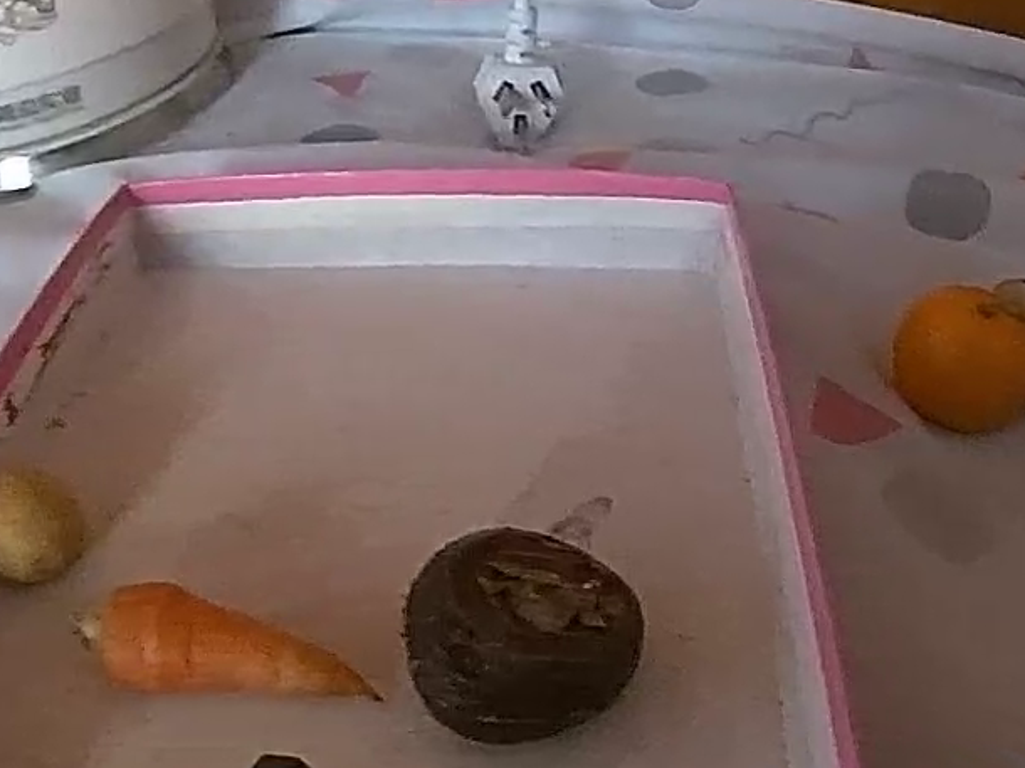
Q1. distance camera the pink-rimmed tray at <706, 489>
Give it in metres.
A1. 0.241

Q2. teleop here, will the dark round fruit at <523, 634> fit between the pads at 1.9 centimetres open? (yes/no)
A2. no

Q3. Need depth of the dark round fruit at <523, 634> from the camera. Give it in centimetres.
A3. 18.0

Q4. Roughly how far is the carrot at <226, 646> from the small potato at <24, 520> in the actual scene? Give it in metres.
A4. 0.059

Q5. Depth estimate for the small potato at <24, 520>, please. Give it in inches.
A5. 7.5

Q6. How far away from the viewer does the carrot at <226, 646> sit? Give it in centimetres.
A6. 18.2

